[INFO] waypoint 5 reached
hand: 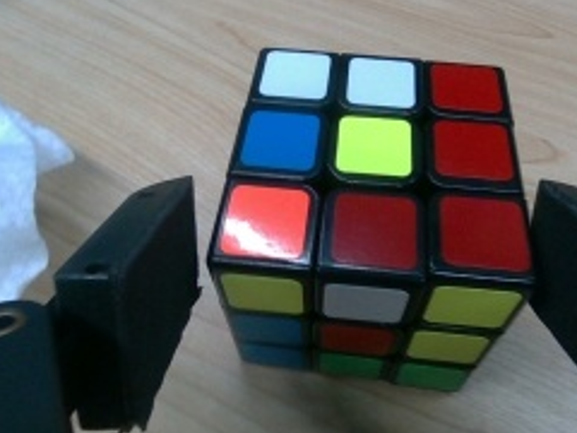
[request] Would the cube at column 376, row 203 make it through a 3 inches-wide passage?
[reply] yes
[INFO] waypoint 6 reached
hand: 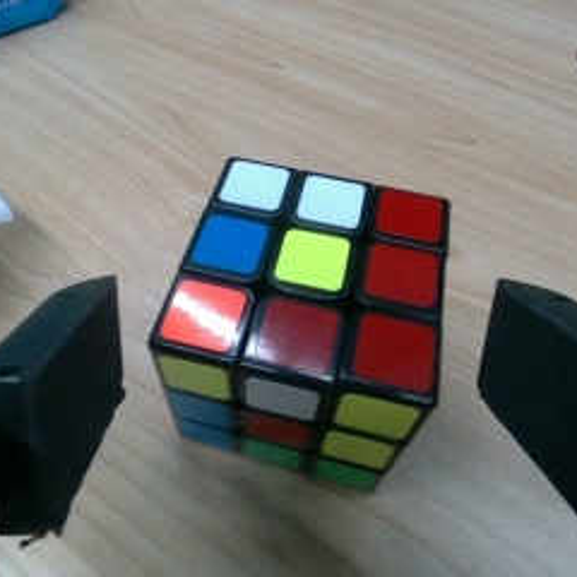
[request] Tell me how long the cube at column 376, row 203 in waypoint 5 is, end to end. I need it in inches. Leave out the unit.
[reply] 2.9
